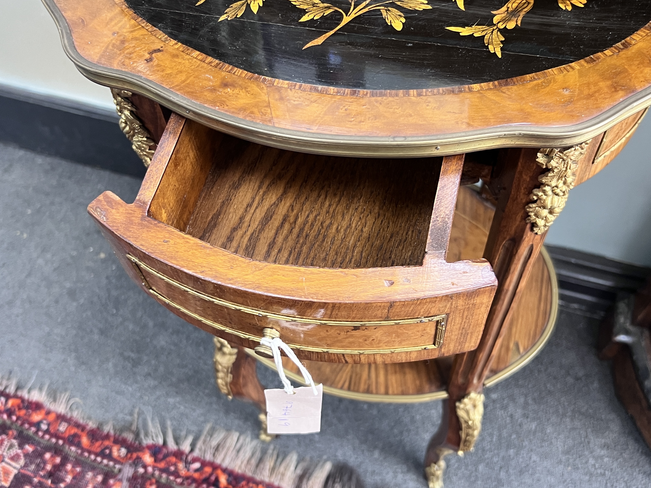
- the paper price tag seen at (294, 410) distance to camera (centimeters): 58.8
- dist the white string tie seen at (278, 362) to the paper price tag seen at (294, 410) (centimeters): 11.6
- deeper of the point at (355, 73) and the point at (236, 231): point at (236, 231)
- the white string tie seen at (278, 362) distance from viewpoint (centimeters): 48.5
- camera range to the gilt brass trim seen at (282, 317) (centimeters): 45.5
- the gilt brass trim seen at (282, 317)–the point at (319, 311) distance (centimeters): 2.6
